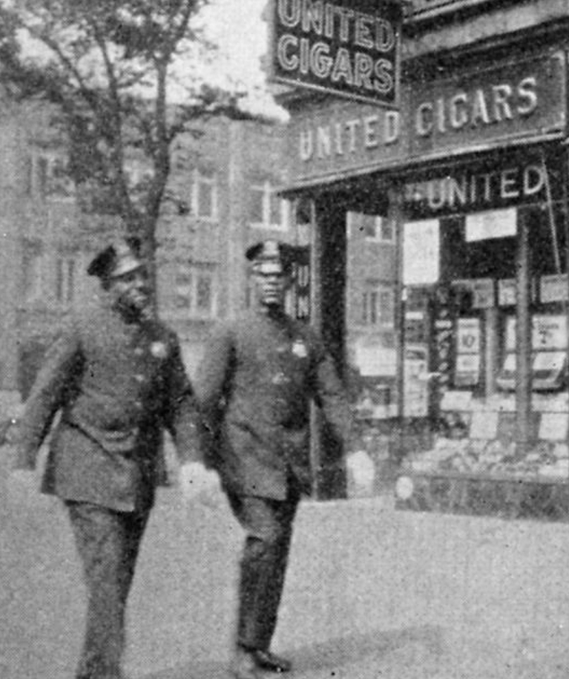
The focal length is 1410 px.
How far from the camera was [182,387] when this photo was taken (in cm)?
625

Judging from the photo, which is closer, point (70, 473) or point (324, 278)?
point (70, 473)

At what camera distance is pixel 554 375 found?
41.4ft

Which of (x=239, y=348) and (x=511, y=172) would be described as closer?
(x=239, y=348)

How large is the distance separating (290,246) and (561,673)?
2625 mm

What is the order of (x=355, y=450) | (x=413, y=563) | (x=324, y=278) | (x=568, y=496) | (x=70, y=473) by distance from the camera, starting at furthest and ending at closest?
(x=324, y=278), (x=568, y=496), (x=413, y=563), (x=355, y=450), (x=70, y=473)

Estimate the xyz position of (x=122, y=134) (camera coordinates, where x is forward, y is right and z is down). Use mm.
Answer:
(18864, -2170, -2736)

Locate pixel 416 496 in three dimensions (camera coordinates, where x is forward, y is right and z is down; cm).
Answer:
(1338, 125, 148)

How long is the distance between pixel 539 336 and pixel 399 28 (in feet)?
10.2

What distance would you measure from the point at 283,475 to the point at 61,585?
9.77 ft

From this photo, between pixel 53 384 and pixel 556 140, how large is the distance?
23.9 feet

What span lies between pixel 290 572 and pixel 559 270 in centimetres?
443

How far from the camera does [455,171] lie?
13.3 metres

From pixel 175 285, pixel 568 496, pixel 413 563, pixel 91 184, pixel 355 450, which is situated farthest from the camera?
pixel 175 285

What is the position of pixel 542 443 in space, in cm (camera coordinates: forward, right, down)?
(1257, 230, 92)

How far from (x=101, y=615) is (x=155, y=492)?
24.6 inches

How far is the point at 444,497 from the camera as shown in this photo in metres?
13.1

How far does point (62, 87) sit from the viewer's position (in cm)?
1872

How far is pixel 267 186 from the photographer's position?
1938 inches

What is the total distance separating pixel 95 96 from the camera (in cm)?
1826

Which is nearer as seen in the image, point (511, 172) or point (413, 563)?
point (413, 563)

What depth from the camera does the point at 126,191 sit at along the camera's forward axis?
18.2 m

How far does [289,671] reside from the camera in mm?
6390
